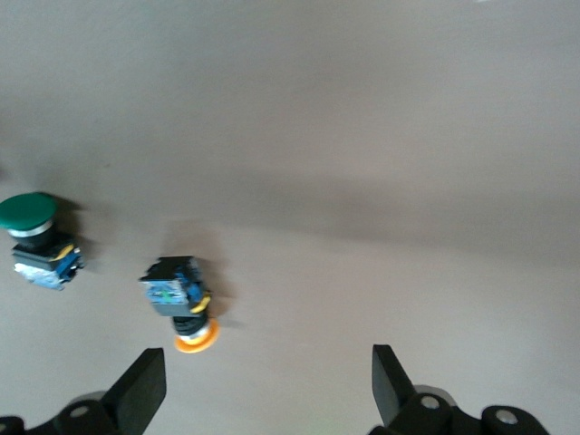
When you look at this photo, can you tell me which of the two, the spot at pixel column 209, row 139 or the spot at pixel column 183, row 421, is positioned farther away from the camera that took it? the spot at pixel column 183, row 421
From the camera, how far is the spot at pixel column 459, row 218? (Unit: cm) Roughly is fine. ~21 cm
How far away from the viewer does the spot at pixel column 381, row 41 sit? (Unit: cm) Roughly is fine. ~16 cm
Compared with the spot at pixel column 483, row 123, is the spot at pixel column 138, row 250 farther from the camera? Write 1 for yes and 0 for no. 1
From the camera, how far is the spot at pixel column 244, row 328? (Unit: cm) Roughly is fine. ~32 cm
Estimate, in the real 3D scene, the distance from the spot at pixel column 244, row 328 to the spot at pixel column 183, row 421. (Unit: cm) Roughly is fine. ~24 cm
